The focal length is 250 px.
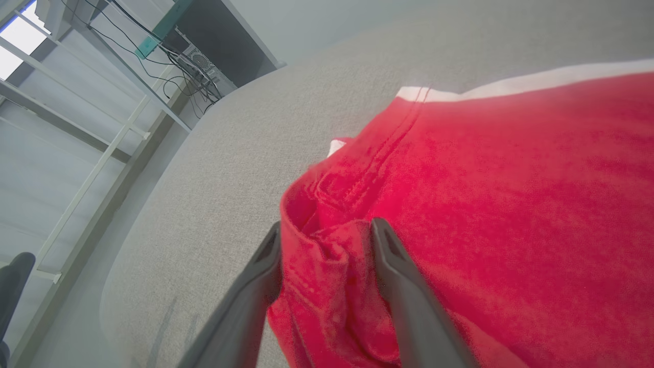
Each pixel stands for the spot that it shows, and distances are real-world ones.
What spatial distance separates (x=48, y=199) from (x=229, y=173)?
1630 mm

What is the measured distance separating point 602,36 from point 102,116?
1985 millimetres

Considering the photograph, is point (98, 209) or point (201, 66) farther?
point (98, 209)

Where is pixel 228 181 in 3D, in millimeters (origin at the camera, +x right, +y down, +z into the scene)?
(-122, -29, 310)

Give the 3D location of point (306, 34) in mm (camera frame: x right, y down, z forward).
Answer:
(-55, -451, 660)

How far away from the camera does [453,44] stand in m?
0.20

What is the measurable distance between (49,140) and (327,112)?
5.773 ft

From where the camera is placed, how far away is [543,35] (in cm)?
15.5

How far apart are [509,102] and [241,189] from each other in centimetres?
24.7

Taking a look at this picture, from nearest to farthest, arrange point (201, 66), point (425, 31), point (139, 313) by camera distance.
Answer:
point (425, 31)
point (139, 313)
point (201, 66)

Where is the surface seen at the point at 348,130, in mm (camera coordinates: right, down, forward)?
(19, -65, 220)

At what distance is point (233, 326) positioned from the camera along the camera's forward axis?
2.59 inches

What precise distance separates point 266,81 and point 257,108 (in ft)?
0.27

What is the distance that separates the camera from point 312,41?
0.67 meters

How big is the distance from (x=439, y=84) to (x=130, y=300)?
0.45m

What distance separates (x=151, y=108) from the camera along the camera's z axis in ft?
5.28

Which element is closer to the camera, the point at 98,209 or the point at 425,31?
the point at 425,31

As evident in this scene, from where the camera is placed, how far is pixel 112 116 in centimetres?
145.3

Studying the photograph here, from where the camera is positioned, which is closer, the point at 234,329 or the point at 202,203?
the point at 234,329

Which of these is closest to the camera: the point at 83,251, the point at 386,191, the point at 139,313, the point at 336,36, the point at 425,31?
the point at 386,191

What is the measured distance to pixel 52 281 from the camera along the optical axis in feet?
4.21

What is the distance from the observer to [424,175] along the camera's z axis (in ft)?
0.43

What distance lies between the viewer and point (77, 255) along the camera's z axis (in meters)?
1.36
